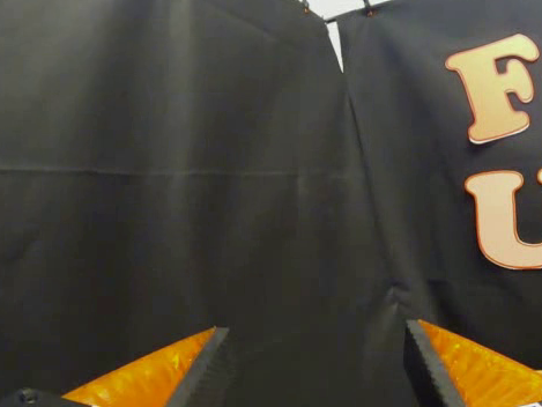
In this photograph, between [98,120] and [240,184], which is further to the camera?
[240,184]

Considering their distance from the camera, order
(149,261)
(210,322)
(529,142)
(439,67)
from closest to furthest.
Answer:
(149,261), (210,322), (529,142), (439,67)

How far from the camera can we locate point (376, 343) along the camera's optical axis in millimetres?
981

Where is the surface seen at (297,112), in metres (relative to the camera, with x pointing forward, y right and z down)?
(0.907, 0.065, -0.260)

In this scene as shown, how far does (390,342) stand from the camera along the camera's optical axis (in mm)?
997

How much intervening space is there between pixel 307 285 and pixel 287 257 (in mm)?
109

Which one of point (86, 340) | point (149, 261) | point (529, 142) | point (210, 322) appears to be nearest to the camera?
point (86, 340)

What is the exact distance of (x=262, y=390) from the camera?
25.88 inches

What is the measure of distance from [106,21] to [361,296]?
0.962 metres

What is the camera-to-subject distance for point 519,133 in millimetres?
830

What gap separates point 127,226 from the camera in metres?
0.491

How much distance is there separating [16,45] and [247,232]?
531mm

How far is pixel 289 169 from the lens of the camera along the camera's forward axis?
84.7 centimetres

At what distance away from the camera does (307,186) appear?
0.901 m

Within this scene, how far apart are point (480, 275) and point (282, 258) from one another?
626 mm

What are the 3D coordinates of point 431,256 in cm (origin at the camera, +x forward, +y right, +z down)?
(107.1, 49.5, 19.8)

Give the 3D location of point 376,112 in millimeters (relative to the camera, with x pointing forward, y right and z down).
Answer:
(1117, 336, -329)

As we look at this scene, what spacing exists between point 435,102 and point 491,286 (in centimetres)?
65.9

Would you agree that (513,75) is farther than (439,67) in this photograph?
No

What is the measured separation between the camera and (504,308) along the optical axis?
90.6 centimetres

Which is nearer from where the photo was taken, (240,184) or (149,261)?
(149,261)

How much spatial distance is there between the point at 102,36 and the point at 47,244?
1.089ft

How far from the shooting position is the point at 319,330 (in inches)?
33.14
